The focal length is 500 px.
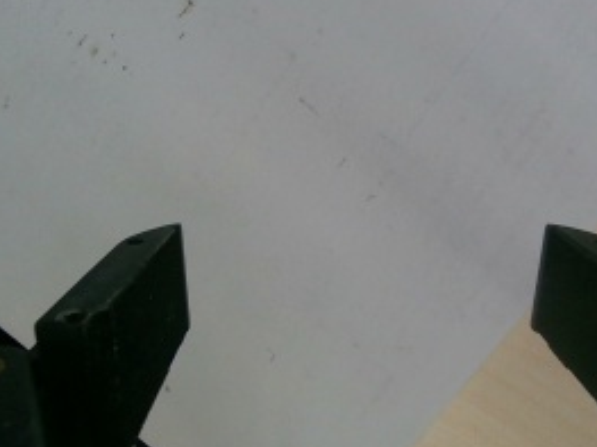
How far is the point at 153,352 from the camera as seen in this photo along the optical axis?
0.284 ft

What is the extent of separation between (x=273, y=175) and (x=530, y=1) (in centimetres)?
18.1

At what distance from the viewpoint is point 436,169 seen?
11.48 inches

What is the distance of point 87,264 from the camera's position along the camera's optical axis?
321 millimetres

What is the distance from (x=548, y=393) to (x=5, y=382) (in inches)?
12.91

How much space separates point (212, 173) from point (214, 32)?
0.281 feet

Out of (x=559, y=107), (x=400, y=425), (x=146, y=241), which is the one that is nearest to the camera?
(x=146, y=241)

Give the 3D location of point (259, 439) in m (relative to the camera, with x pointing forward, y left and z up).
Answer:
(0.314, 0.024, -0.138)

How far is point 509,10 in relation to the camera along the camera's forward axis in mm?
282

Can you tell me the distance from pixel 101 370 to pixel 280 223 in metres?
0.236

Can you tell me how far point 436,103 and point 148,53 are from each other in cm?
17.9

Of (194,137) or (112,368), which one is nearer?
(112,368)

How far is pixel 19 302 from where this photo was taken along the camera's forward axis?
32.8 centimetres

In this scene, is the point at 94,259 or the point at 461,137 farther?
the point at 94,259

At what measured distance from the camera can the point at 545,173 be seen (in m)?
0.284

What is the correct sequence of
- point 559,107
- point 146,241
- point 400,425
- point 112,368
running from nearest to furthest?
point 112,368 → point 146,241 → point 559,107 → point 400,425

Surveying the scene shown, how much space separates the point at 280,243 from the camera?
30.5 cm

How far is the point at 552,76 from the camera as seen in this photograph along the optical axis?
0.281m

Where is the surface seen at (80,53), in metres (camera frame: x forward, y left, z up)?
(0.314, 0.137, 0.107)

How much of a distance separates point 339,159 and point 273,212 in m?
0.051

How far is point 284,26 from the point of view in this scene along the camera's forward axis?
0.977 ft

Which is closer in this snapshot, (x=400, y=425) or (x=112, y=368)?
(x=112, y=368)

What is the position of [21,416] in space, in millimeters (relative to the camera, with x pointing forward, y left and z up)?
(56, 31, -22)
